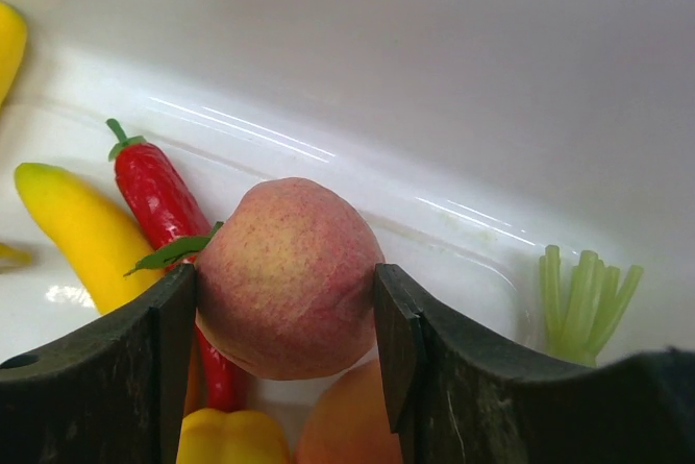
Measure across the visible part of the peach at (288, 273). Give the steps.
Real span ≈ 6.5 cm
Opposite edges: (276, 378), (300, 178)
Span in pixels = √((300 - 276)² + (378 - 178)²) = 201 px
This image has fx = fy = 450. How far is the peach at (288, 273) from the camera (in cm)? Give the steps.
Distance = focal length · real span / span in pixels = 450 · 6.5 / 201 = 14.6 cm
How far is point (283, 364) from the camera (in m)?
0.14
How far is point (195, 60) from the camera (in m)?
0.21
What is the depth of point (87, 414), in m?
0.07
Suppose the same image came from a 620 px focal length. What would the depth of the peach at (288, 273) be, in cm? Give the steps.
Distance = focal length · real span / span in pixels = 620 · 6.5 / 201 = 20.0 cm
